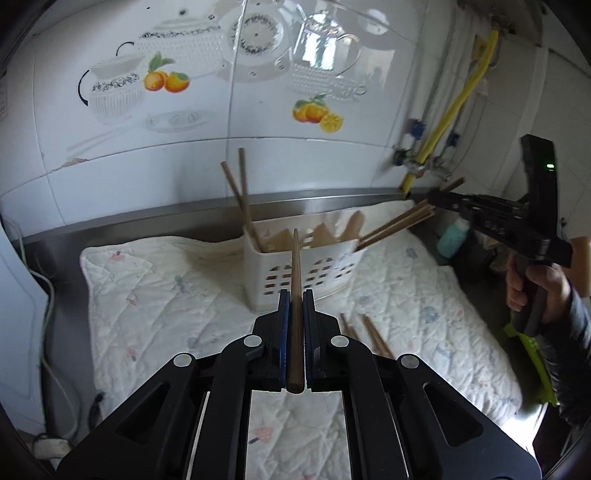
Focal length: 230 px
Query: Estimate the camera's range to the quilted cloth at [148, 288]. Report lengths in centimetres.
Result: It's 33.1 centimeters away.
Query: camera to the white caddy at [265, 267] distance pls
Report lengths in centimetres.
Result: The depth is 28.0 centimeters.
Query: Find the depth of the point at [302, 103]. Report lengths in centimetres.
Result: It's 31.4 centimeters away.
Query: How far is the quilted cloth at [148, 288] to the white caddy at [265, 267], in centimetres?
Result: About 23.5 centimeters, straight-line.
